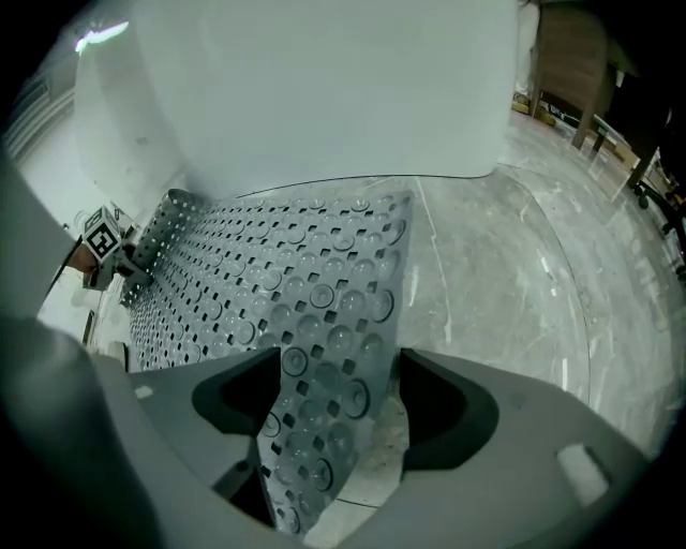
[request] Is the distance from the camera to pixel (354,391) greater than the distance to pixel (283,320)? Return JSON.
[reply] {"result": false}
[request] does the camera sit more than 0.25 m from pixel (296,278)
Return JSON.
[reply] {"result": false}
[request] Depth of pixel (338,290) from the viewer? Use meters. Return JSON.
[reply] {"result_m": 0.127}
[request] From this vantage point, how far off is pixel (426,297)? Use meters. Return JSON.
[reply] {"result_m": 0.110}
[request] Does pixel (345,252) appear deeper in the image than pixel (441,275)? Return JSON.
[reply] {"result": true}
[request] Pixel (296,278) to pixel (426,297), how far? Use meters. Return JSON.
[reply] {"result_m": 0.109}
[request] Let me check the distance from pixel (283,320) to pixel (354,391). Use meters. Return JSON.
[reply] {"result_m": 0.076}
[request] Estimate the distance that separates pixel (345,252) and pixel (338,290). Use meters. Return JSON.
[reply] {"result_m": 0.036}
